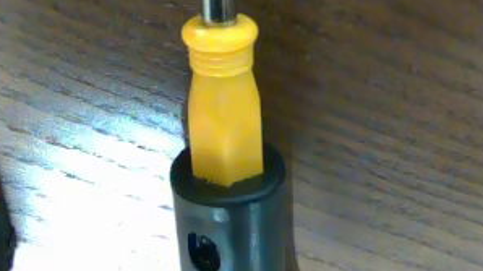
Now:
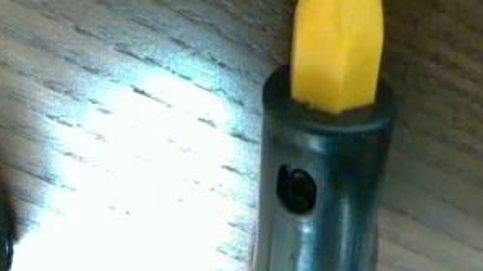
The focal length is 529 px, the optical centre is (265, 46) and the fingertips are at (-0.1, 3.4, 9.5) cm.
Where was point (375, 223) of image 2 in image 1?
[286, 265]
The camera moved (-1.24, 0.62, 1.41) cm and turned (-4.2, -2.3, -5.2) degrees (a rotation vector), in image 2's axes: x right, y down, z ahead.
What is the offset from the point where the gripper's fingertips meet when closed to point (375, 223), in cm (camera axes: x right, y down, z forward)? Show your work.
Match in image 1: (286, 265)
Lens distortion: small
Corrected for the turn = (286, 265) rotated by (4.2, 2.3, 5.2) degrees = (289, 223)
Disparity in x = 289 − 375 = -86 px
Pixels from centre = 289 − 265 = 24 px
Depth = (focal length × move right − pixels from centre × move ahead) / disparity = (529 × (-1.24) − 24 × 1.41) / (-86) = (-655.96 − 33.84) / (-86) = -689.8 / (-86) = 8.0 cm
Right of the camera = (x − centre x) × depth / focal length = (375 − 265) × 8.0 / 529 = 1.7 cm
Down from the camera = (y − centre y) × depth / focal length = (223 − 46) × 8.0 / 529 = 2.7 cm
Offset = (right, down, depth) − fingertips = (1.7, 2.7, 8.0) − (-0.1, 3.4, 9.5) = (1.8, -0.7, -1.5) cm
Between the fingers? maybe
